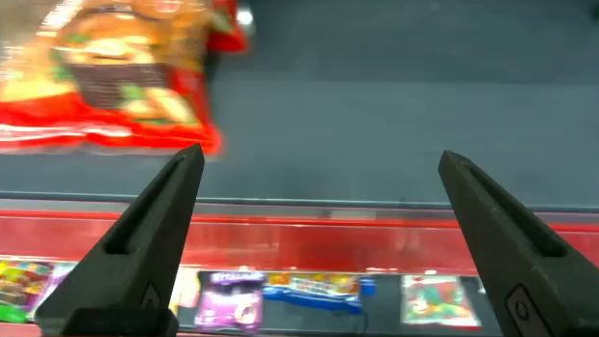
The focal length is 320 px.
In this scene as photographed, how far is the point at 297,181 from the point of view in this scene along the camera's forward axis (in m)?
0.177

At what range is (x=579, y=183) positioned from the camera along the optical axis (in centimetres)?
17.2

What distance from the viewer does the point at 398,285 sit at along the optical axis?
48.3 centimetres

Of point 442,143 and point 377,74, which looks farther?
point 377,74

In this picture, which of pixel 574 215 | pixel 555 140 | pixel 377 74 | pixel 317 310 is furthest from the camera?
pixel 317 310

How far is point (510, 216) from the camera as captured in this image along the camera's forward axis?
9.4cm

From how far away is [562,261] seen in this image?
0.078 meters

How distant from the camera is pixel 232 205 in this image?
168 millimetres

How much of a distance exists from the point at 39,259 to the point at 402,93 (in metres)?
0.254

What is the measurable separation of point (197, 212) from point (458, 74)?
0.207 m

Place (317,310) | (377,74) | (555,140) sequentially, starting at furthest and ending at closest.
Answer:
(317,310) > (377,74) > (555,140)

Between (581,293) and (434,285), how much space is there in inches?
17.39

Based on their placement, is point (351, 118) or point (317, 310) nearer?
point (351, 118)

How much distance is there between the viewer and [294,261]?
6.84 inches

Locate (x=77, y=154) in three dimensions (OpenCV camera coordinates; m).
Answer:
(-0.134, -0.009, 0.193)

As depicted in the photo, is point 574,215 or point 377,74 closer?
point 574,215

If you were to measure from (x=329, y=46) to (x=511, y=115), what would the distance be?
0.466 ft

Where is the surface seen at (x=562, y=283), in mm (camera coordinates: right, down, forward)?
(60, 26, 72)

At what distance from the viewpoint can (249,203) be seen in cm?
16.8

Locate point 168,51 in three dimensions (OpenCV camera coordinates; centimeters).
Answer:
(-7.8, -7.0, 19.1)

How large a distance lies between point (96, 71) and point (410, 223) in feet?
0.622

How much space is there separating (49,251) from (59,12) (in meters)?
0.135

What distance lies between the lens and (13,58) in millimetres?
185
